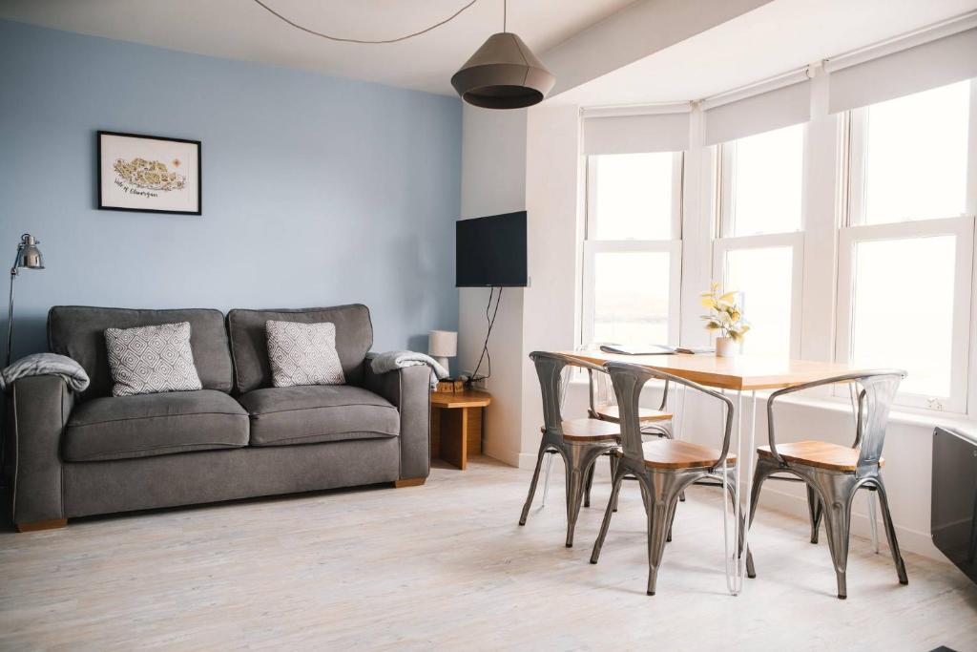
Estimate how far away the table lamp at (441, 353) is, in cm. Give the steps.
Endpoints: (448, 330), (448, 372)
Physical span: about 28.3 cm
Span in the image = 372 - 330 = 42 px
Focal length: about 670 px
Depth = focal length * physical span / span in the image = 670 * 28.3 / 42 = 451.5 cm
